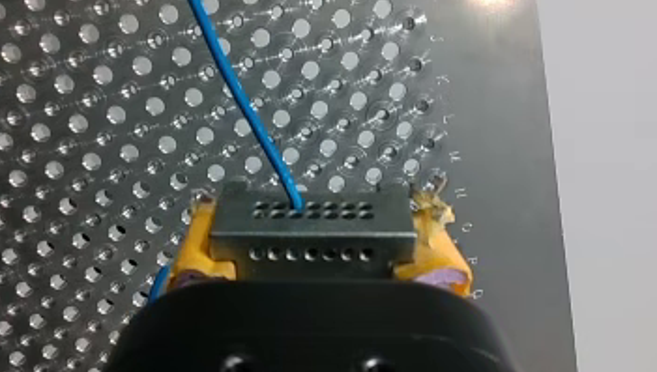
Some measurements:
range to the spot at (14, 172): 11.3 in
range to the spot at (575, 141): 12.0 in
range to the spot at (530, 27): 11.0 in
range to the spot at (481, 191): 11.8 in
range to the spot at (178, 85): 11.0 in
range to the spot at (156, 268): 12.0 in
